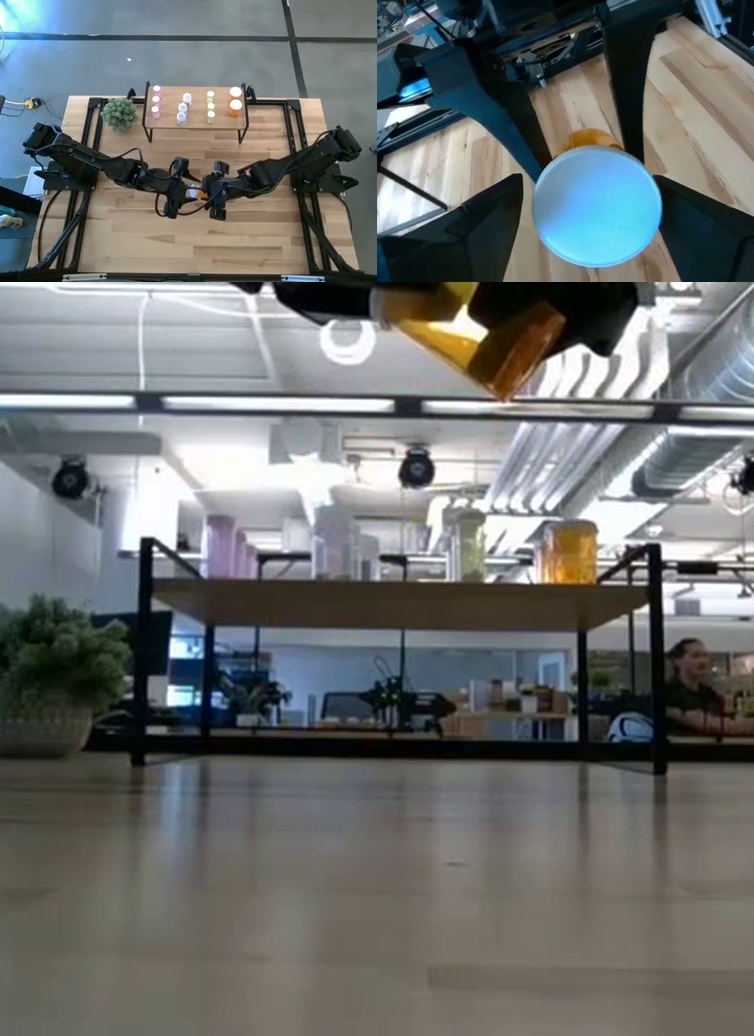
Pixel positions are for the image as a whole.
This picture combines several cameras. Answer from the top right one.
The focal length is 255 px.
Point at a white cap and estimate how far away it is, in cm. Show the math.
Pixel: (596, 205)
Endpoints: (552, 252), (637, 159)
Apparent size = √((637 - 552)² + (252 - 159)²) = 126 px
Physical size ≈ 4.4 cm
Depth = focal length · physical size / apparent size = 255 · 4.4 / 126 = 8.9 cm
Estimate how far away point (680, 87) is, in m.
0.384
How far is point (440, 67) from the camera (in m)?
0.106
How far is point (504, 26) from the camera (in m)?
0.097
